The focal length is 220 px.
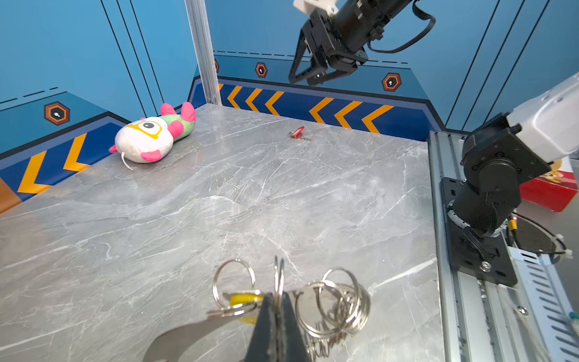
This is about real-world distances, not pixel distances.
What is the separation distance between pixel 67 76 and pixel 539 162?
2.635ft

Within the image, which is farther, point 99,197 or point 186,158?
point 186,158

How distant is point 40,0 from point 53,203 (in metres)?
0.36

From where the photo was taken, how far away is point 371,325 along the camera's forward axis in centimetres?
26.1

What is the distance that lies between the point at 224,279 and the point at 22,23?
569 millimetres

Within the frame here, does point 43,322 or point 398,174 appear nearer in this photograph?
point 43,322

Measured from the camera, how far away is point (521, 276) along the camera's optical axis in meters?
0.31

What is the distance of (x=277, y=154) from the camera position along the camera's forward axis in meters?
0.53

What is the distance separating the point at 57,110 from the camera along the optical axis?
0.45 meters

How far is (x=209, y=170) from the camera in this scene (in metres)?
0.48

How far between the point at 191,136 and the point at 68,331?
1.471 feet

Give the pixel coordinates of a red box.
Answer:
(548, 191)

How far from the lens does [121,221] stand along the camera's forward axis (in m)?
0.37

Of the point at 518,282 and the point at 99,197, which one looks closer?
the point at 518,282

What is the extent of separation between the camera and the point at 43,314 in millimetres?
256

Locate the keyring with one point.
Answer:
[355,305]

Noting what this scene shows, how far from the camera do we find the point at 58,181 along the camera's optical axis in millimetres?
475

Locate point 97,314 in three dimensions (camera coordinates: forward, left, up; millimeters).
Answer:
(259, 234, -152)

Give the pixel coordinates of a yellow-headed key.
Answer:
(246, 298)

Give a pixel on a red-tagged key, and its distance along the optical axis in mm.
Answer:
(299, 133), 602 mm

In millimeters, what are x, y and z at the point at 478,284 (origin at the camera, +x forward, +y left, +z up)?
(304, -243, -124)
